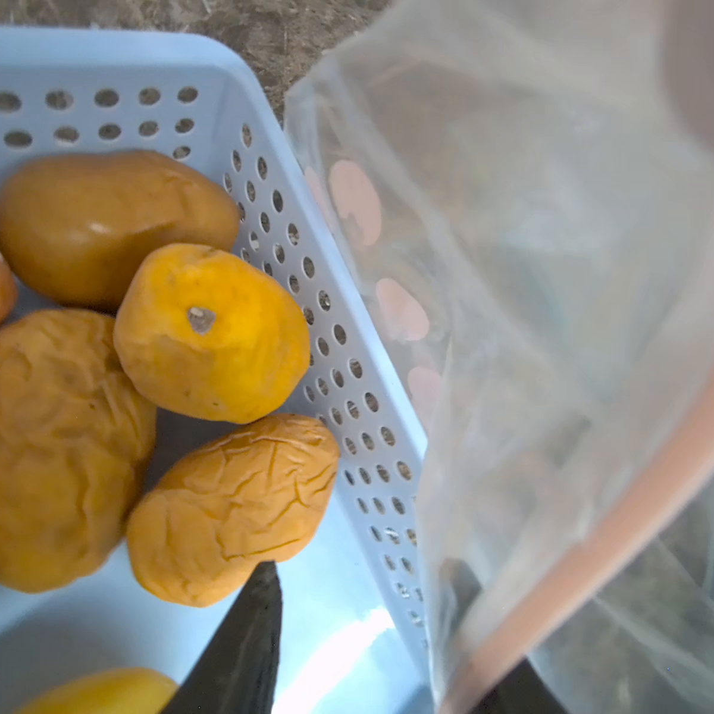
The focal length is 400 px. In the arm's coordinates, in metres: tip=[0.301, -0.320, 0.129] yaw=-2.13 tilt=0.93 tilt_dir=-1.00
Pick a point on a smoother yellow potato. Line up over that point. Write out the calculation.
Smoother yellow potato: at (210, 331)
Spot straight below the gripper: (274, 556)
Gap right in the picture: about -0.037 m
Gap up in the picture: about 0.062 m
Picture right, in the arm's axes = (cos(yaw), sin(yaw)) = (cos(-2.13), sin(-2.13)) = (-0.531, -0.848)
Picture up, in the arm's axes = (-sin(yaw), cos(yaw)) = (0.848, -0.531)
Move = gap right * picture right + gap up * picture up = -0.037 * (-0.531, -0.848) + 0.062 * (0.848, -0.531) = (0.072, -0.002) m
New position = tip + move = (0.301, -0.320) + (0.072, -0.002) = (0.373, -0.322) m
Length of the move = sqrt(0.072^2 + (-0.002)^2) = 0.072 m
Lined up to begin with (within 0.02 m)? 0.072 >= 0.02, so no
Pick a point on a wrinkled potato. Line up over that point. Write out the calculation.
Wrinkled potato: at (52, 425)
Spot straight below the gripper: (274, 556)
Gap right in the picture: about -0.074 m
Gap up in the picture: about 0.039 m
Picture right, in the arm's axes = (cos(yaw), sin(yaw)) = (cos(-2.13), sin(-2.13)) = (-0.531, -0.848)
Picture up, in the arm's axes = (-sin(yaw), cos(yaw)) = (0.848, -0.531)
Move = gap right * picture right + gap up * picture up = -0.074 * (-0.531, -0.848) + 0.039 * (0.848, -0.531) = (0.072, 0.042) m
New position = tip + move = (0.301, -0.320) + (0.072, 0.042) = (0.373, -0.278) m
Length of the move = sqrt(0.072^2 + 0.042^2) = 0.083 m
Lined up to begin with (within 0.02 m)? 0.083 >= 0.02, so no
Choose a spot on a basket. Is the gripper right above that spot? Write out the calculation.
Basket: at (52, 90)
Spot straight below the gripper: (274, 556)
Gap right in the picture: about -0.091 m
Gap up in the picture: about 0.136 m
Picture right, in the arm's axes = (cos(yaw), sin(yaw)) = (cos(-2.13), sin(-2.13)) = (-0.531, -0.848)
Picture up, in the arm's axes = (-sin(yaw), cos(yaw)) = (0.848, -0.531)
Move = gap right * picture right + gap up * picture up = -0.091 * (-0.531, -0.848) + 0.136 * (0.848, -0.531) = (0.164, 0.005) m
New position = tip + move = (0.301, -0.320) + (0.164, 0.005) = (0.465, -0.315) m
Length of the move = sqrt(0.164^2 + 0.005^2) = 0.164 m
Lined up (within 0.02 m)? 0.164 >= 0.02, so no
